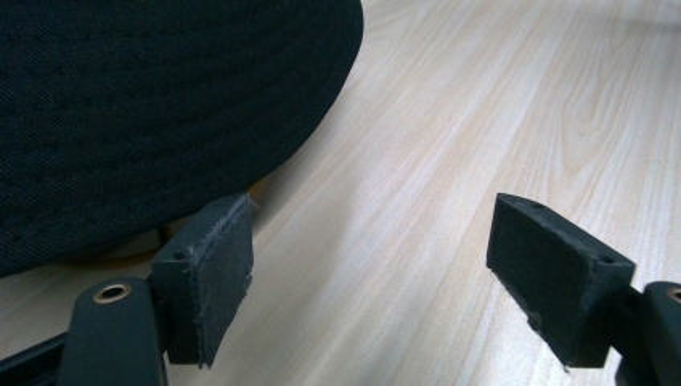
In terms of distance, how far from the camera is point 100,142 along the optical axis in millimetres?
96

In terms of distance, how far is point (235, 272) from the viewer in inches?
3.27

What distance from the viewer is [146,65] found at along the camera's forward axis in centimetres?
10.1

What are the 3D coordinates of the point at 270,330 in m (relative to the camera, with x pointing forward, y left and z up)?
(0.152, 0.031, -0.060)

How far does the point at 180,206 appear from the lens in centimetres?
11.3

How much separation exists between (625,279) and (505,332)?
95mm

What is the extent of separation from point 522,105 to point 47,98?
0.257m

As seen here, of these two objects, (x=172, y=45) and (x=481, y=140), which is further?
(x=481, y=140)

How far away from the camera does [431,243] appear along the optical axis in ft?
0.579

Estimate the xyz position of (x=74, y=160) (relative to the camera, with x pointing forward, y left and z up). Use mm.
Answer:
(93, 71, 9)

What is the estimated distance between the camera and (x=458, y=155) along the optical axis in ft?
0.703

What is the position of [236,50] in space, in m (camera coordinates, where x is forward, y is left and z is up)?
(0.122, 0.037, 0.050)

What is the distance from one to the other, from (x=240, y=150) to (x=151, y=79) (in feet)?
0.120

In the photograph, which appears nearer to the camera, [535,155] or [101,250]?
[101,250]

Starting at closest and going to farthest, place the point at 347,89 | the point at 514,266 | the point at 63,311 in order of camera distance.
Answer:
the point at 514,266 → the point at 63,311 → the point at 347,89

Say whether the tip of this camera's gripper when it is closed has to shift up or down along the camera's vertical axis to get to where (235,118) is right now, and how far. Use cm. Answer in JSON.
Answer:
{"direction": "up", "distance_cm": 3.4}

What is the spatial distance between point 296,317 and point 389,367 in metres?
0.045

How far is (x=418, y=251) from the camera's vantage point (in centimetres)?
17.4

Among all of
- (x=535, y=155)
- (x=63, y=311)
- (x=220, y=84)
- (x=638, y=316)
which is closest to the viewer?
(x=638, y=316)

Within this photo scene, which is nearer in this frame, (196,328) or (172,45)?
(196,328)

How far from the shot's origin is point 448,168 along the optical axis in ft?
0.682

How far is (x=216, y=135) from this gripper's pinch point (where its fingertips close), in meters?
0.060

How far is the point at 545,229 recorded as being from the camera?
7.8cm

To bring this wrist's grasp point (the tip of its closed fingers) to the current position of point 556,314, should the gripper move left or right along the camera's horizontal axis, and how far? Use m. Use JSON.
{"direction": "right", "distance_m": 0.037}

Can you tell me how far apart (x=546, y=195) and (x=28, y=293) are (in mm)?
270

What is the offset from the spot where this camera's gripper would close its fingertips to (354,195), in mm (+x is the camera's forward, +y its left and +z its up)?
(84, 2, 6)
